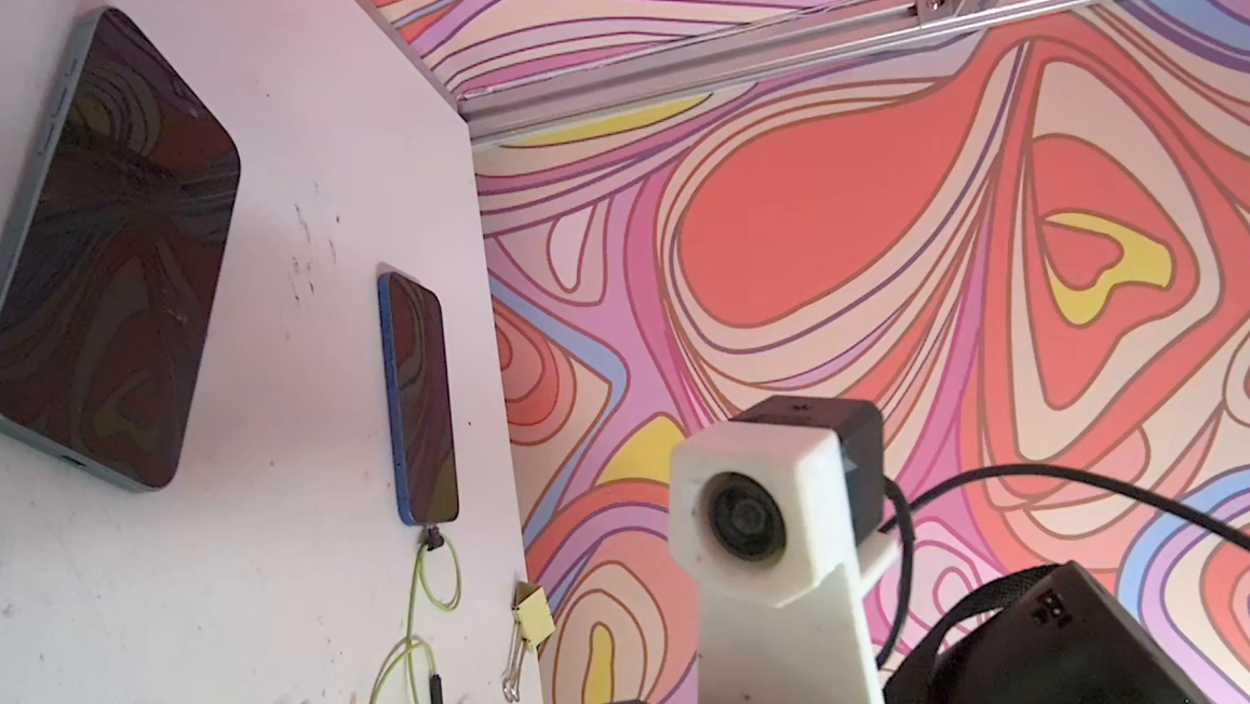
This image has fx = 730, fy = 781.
the phone at (82,367) real width: 0.072 metres
distance camera to the phone at (82,367): 0.223 metres
